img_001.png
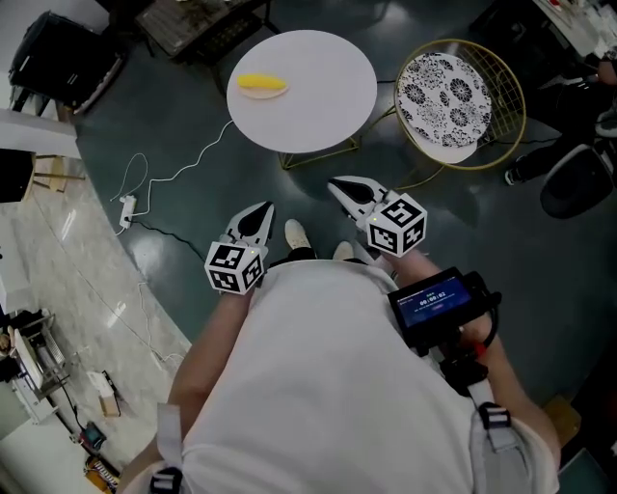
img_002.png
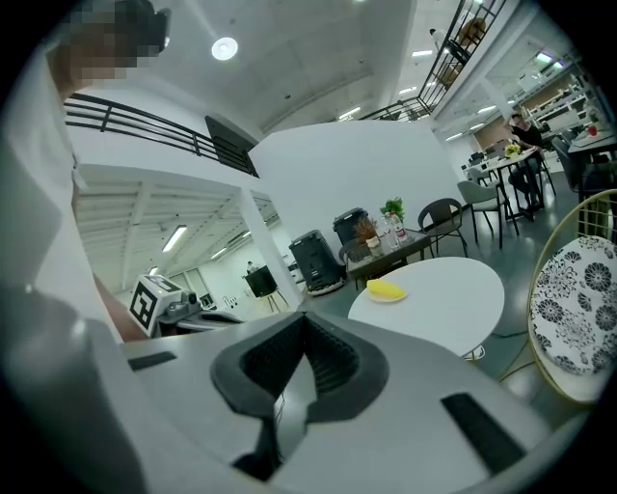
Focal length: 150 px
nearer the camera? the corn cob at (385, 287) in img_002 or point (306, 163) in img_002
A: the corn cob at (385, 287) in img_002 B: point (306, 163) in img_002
A

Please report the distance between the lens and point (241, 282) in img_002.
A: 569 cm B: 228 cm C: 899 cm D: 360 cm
A

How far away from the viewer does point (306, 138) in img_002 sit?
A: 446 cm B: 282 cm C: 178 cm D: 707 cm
B

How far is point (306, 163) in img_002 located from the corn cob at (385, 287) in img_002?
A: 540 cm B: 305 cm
B

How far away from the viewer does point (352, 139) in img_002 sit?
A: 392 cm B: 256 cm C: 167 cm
B

